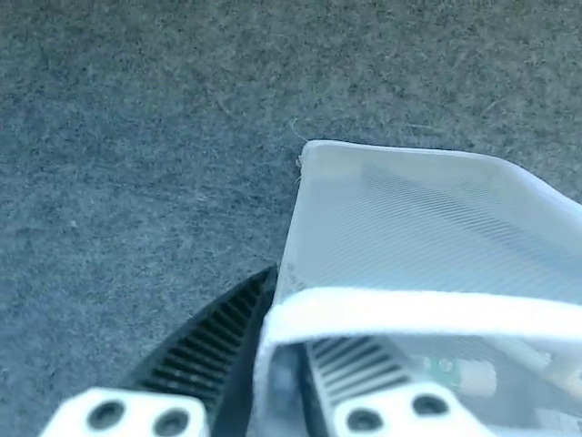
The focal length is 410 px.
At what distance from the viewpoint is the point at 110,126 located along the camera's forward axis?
0.953 ft

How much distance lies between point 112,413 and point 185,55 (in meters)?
0.269

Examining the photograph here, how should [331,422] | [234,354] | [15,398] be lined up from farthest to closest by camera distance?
[15,398]
[234,354]
[331,422]

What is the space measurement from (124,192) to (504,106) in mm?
265

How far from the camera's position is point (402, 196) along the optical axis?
244 mm

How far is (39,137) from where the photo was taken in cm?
29.2

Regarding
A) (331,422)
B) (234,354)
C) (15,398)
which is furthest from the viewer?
(15,398)

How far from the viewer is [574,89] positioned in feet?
0.909

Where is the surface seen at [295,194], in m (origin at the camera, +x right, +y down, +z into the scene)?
(0.002, -0.016, 0.278)

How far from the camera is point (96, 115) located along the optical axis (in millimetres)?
292

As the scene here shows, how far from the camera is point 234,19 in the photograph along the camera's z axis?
0.294m

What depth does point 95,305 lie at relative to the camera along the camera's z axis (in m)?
0.277

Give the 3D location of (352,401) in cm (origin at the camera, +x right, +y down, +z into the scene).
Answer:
(1.1, 3.3, 7.5)

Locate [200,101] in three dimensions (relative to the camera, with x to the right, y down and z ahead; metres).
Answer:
(-0.064, -0.082, 0.289)

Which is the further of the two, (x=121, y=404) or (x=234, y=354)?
(x=234, y=354)

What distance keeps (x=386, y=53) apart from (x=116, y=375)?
0.283 m

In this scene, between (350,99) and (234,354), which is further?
(350,99)

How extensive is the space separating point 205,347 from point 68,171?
9.56 inches

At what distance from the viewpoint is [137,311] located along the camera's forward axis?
275 mm

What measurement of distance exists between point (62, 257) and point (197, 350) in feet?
0.753

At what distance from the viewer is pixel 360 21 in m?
0.289

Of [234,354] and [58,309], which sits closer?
[234,354]

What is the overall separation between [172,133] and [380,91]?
0.147m
